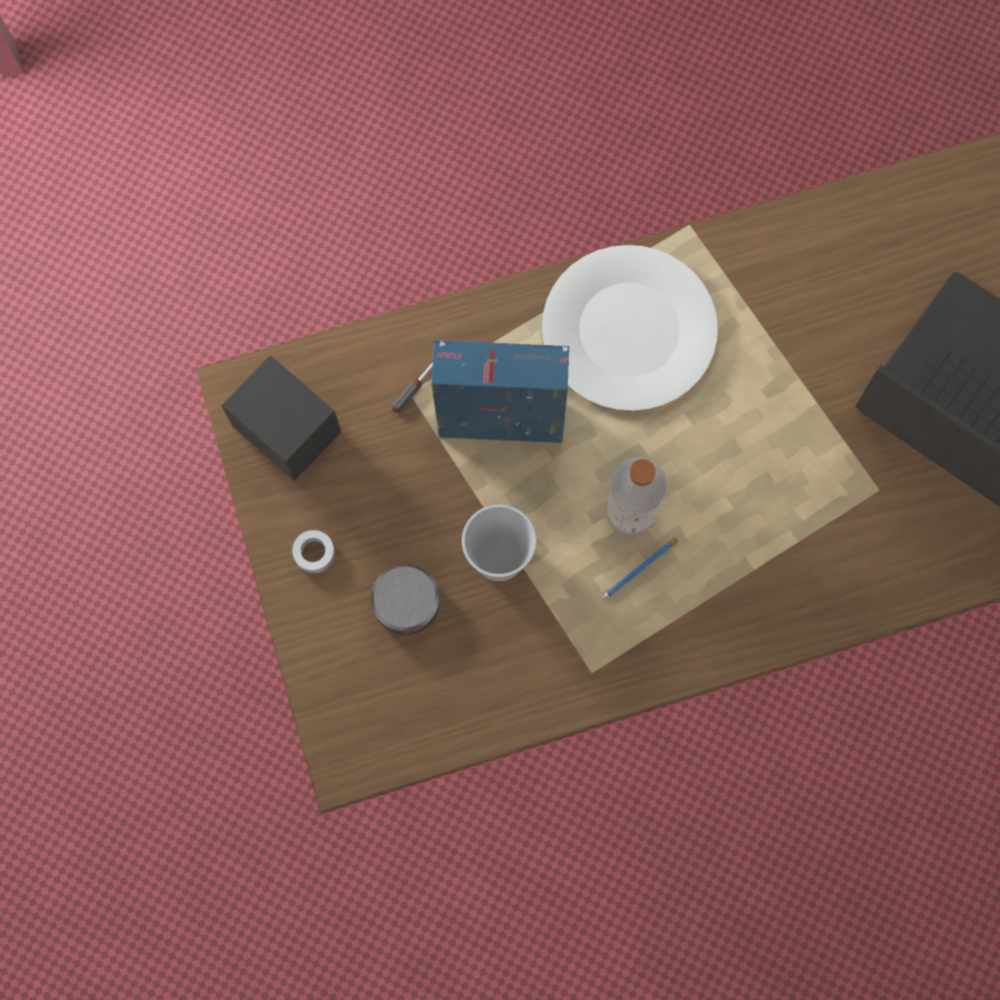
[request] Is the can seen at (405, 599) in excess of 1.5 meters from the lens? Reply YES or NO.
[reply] YES
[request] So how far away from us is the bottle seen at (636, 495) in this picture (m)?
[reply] roughly 2.02 meters
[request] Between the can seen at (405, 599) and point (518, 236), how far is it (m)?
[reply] roughly 1.08 meters
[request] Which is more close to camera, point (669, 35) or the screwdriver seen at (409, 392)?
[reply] the screwdriver seen at (409, 392)
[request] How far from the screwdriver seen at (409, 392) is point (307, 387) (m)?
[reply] roughly 0.14 meters
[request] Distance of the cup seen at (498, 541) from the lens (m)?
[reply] roughly 2.16 meters
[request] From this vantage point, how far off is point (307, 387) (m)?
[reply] roughly 2.12 meters
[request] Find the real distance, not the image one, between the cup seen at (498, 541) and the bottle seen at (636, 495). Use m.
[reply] roughly 0.22 meters
